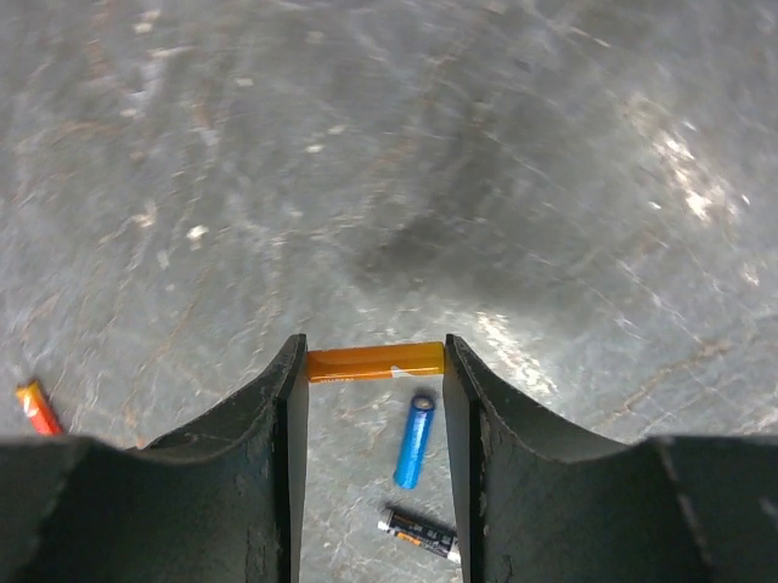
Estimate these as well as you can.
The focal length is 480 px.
Q1. Roughly how long would you say the orange battery at pixel (368,363) is? Measure in centimeters.
A1. 4

Q2. Depth of the dark battery at pixel (426,535) from the viewer? Measure in centimeters.
A2. 21

Q3. Next: the orange battery at pixel (368,363) or the blue battery at pixel (417,437), which is closer to the camera?
A3. orange battery

